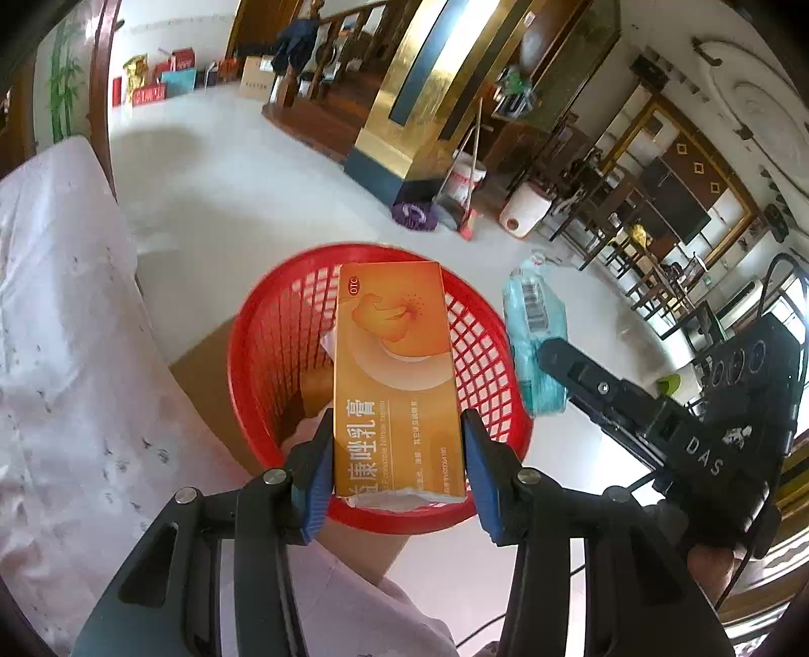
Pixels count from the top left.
[request] How wide must the gripper open to fit around the orange carton?
[reply] 4.4 cm
[request] please estimate depth for the red basket
[reply] 21.0 cm
